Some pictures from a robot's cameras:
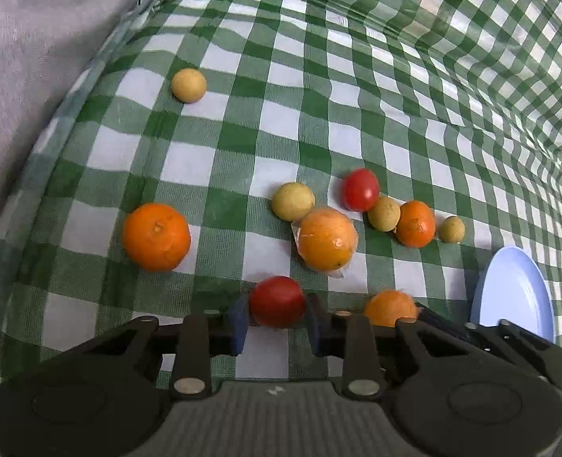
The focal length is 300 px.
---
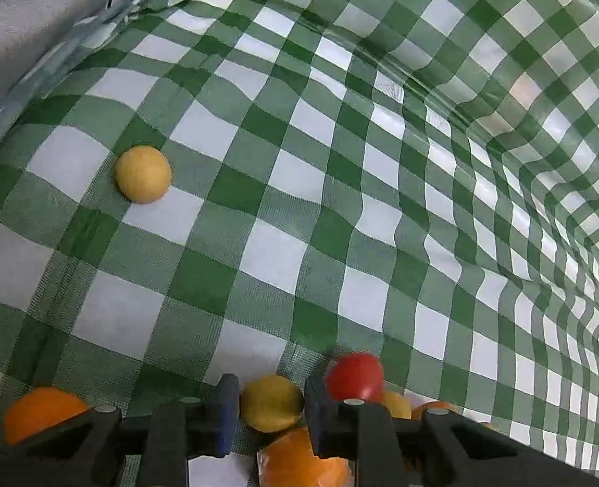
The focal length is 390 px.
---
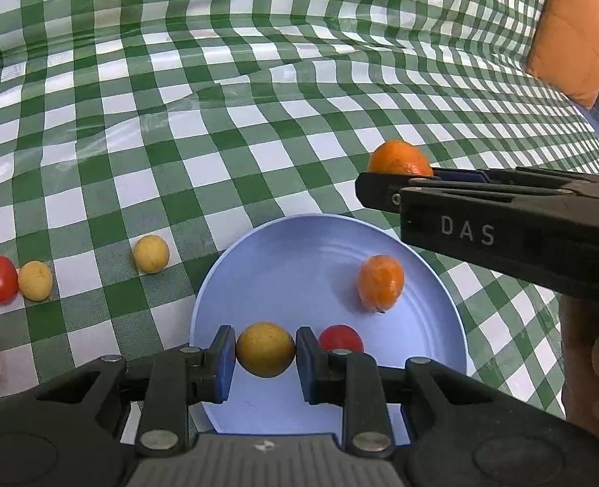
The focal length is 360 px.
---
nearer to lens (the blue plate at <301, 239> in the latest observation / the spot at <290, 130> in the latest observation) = the blue plate at <301, 239> in the latest observation
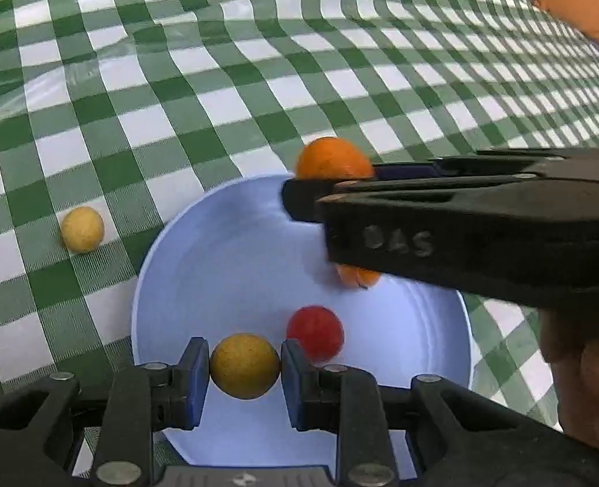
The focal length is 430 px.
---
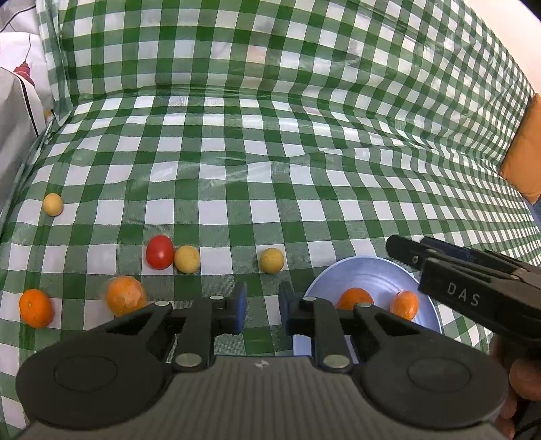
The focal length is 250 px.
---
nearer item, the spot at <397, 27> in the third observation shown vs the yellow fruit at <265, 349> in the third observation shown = the yellow fruit at <265, 349> in the third observation shown
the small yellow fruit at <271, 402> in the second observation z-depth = 14 centimetres
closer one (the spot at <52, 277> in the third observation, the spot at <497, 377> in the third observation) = the spot at <52, 277> in the third observation
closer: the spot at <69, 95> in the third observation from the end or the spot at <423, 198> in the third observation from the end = the spot at <423, 198> in the third observation from the end
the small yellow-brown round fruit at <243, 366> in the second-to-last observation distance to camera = 13 centimetres
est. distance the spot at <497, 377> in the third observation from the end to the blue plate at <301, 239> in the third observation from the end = 22 centimetres
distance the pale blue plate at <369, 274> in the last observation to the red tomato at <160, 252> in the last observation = 23 centimetres
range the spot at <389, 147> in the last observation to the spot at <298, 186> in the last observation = 25 centimetres
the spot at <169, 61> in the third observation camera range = 35 centimetres
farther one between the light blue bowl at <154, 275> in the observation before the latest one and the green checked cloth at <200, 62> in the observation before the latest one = the green checked cloth
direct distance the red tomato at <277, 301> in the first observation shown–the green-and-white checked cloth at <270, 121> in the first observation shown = 15 centimetres
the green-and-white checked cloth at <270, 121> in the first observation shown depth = 23 centimetres
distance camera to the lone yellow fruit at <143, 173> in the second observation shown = 17 centimetres
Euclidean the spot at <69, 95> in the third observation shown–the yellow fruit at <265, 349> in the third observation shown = 34 centimetres
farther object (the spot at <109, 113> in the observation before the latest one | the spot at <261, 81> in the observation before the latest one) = the spot at <261, 81> in the observation before the latest one
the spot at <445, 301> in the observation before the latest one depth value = 27 centimetres
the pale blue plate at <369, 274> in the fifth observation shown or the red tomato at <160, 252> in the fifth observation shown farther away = the pale blue plate
